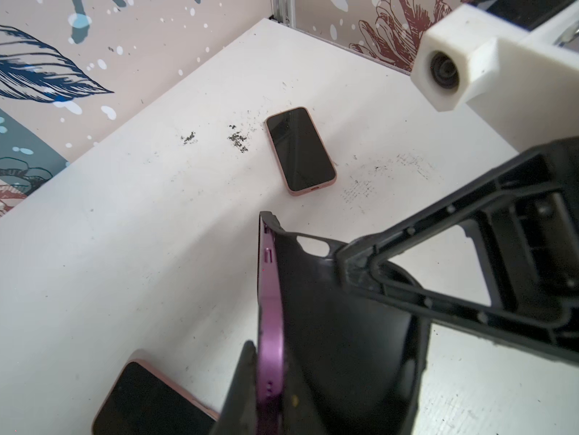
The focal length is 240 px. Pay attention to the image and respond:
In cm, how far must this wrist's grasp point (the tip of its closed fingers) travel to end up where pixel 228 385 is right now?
21.0

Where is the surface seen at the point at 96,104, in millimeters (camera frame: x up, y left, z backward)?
(192, 355, -409)

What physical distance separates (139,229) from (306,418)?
365 millimetres

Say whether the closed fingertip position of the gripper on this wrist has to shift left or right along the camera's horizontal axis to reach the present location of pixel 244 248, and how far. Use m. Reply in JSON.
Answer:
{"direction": "left", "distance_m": 0.051}

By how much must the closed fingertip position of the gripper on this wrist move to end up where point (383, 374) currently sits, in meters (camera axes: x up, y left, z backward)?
(-0.008, -0.046, -0.006)

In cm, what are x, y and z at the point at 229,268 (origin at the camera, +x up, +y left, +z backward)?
(-6.1, 7.9, -31.2)

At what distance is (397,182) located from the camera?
356mm

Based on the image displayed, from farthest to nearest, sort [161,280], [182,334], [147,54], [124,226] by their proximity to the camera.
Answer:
1. [147,54]
2. [124,226]
3. [161,280]
4. [182,334]

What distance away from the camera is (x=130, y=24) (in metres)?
0.389

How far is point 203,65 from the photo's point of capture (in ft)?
1.652

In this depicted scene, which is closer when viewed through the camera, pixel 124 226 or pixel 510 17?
pixel 510 17

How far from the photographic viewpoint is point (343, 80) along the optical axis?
1.480 feet

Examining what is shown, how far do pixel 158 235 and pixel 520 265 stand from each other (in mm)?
366

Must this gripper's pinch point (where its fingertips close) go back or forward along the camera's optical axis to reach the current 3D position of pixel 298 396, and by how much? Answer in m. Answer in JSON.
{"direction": "back", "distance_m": 0.027}

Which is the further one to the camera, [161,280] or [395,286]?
[161,280]

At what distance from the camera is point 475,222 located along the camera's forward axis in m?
0.112

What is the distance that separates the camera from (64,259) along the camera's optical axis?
330 mm

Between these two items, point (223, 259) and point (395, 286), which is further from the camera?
point (223, 259)

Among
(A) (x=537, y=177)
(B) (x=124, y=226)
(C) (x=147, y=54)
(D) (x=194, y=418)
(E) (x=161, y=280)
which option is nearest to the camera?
(A) (x=537, y=177)

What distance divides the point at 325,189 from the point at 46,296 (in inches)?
16.31

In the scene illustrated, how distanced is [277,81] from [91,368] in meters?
0.499

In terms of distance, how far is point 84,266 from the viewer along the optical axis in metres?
0.324

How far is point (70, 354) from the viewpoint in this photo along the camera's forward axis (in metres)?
0.276

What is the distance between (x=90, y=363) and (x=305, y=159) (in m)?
0.370

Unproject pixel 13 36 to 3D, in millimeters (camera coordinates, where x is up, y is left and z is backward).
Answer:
(234, 384, -296)

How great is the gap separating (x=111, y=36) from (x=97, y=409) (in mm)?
508

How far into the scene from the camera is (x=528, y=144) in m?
0.124
